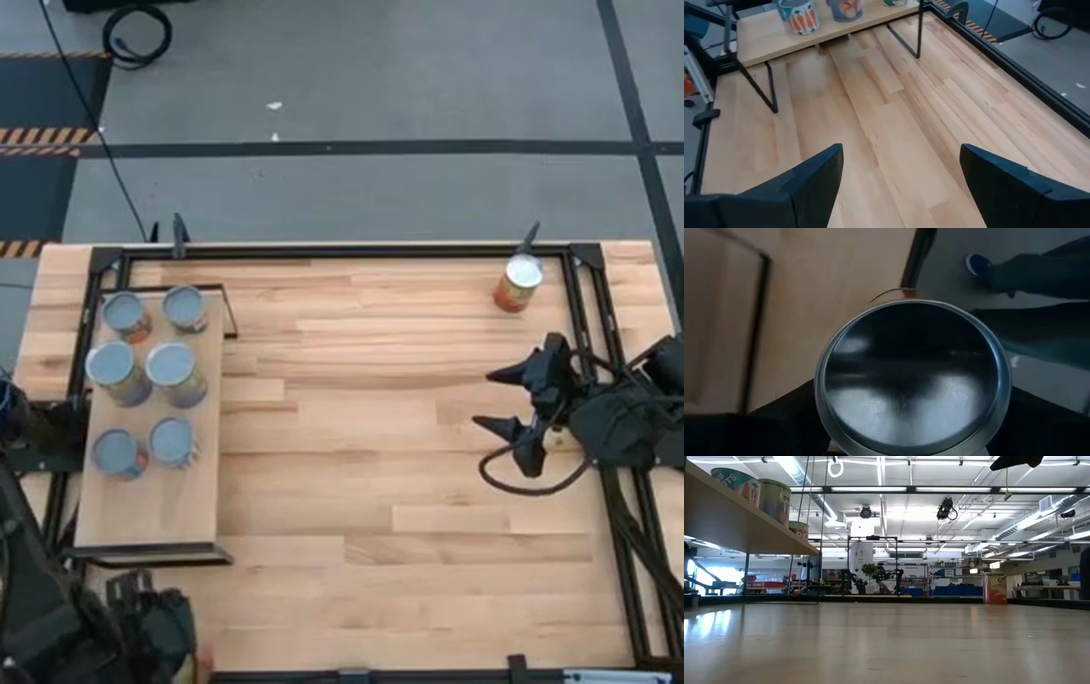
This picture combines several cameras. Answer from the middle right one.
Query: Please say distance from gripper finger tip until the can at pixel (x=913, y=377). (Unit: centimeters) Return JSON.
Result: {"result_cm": 3.1}
